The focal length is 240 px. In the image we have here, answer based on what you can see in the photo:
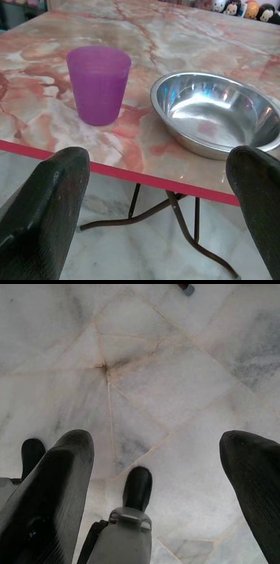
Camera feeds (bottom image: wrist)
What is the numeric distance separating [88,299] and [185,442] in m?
0.491

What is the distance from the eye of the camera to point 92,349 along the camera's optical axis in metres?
0.662

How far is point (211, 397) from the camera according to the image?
64.4 centimetres

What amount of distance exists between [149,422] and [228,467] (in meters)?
0.551

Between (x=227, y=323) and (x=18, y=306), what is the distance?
0.608 meters

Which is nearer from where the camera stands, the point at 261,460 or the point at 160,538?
the point at 261,460

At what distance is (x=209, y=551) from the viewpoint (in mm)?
632

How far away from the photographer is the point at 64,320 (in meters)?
0.670

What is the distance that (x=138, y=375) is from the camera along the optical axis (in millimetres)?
653

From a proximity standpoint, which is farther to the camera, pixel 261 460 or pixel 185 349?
pixel 185 349

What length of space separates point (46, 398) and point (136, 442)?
0.947 feet

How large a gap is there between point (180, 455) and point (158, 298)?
43.8cm

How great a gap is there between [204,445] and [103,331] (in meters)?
0.424

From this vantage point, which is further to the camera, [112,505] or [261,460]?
[112,505]

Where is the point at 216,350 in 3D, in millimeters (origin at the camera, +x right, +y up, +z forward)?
(206, 198, 648)

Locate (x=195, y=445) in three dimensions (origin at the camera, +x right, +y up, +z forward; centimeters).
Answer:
(14.7, -5.9, 63.9)

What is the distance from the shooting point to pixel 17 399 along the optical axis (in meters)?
0.667

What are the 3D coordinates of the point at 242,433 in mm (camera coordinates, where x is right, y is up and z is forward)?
(40, -4, 95)

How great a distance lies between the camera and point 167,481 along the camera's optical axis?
639 millimetres

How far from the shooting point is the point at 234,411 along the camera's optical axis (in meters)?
0.642

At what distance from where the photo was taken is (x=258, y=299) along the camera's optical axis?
2.130ft
